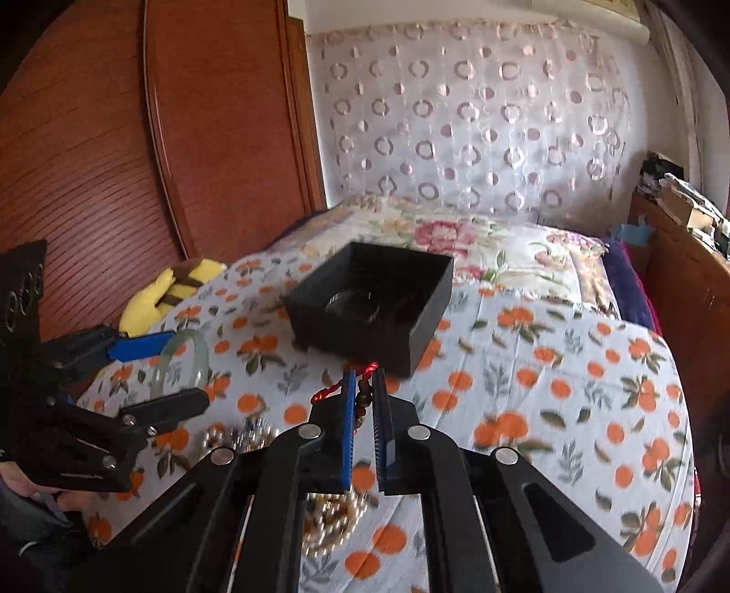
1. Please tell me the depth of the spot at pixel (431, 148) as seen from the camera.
69.6 in
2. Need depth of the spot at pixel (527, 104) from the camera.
49.1 in
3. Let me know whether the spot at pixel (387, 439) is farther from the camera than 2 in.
Yes
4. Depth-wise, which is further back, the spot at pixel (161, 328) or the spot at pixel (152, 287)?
The spot at pixel (152, 287)
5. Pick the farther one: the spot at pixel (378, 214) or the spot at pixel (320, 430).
The spot at pixel (378, 214)
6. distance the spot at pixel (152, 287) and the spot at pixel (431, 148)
76.4 in
